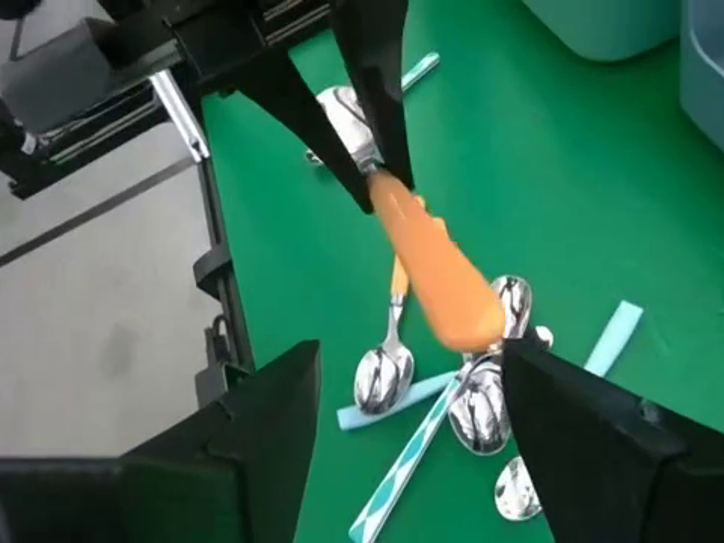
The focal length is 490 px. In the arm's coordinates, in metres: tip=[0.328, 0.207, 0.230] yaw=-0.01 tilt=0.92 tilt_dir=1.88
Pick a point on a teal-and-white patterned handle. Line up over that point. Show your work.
Teal-and-white patterned handle: pixel (409, 460)
Spot straight below the gripper: (524, 473)
Gap right in the image ≈ -0.068 m
Gap up in the image ≈ 0.009 m
Image right, in the arm's axes = (cos(yaw), sin(yaw)) = (cos(-0.01), sin(-0.01)) = (1.000, -0.010)
Image up, in the arm's axes = (-sin(yaw), cos(yaw)) = (0.010, 1.000)
Move = gap right × image right + gap up × image up = -0.068 × (1.000, -0.010) + 0.009 × (0.010, 1.000) = (-0.068, 0.010) m
New position = tip + move = (0.328, 0.207) + (-0.068, 0.010) = (0.260, 0.217) m
Length of the move = √((-0.068)² + 0.010²) = 0.069 m
Already lined up (within 0.02 m)? 0.069 ≥ 0.02, so no
